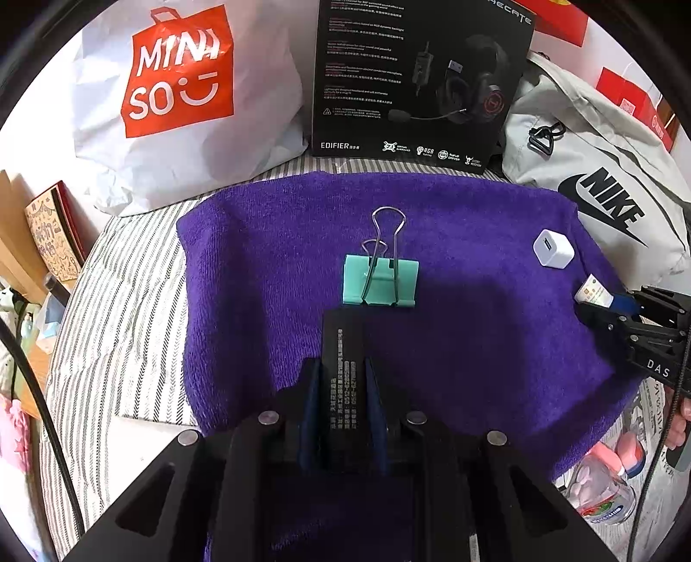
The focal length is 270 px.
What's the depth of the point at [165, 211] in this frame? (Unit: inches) about 7.6 in
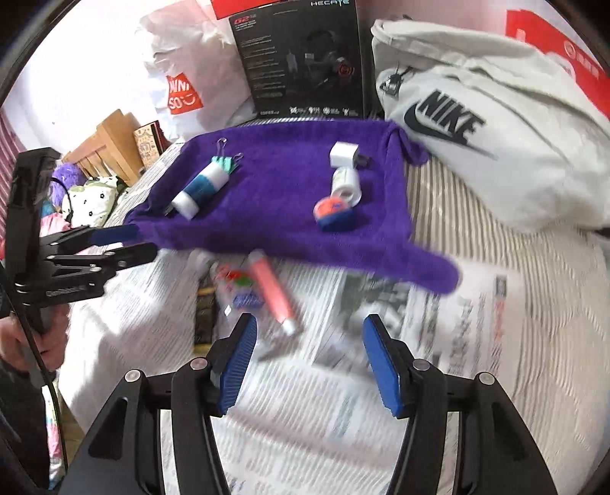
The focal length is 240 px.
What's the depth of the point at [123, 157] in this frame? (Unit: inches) about 24.3 in
